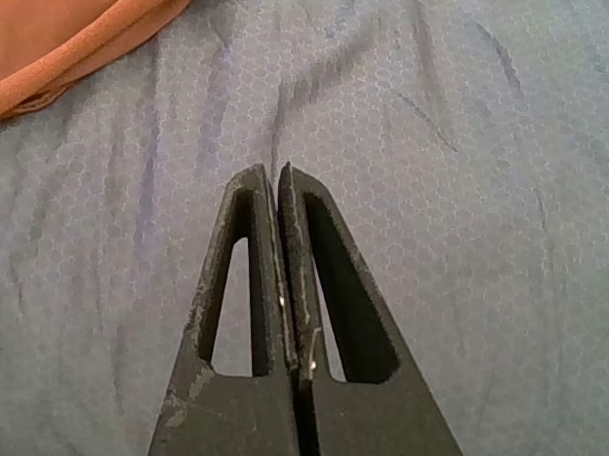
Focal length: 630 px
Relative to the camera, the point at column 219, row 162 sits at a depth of 11.5 in.
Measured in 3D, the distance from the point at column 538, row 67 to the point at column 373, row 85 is 3.5 in.
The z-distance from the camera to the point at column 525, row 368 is 10.8 in.
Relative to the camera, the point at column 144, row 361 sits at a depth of 10.1 in.
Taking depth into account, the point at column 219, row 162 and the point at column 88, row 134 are 2.6 in apart.
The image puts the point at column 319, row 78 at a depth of 12.7 in.
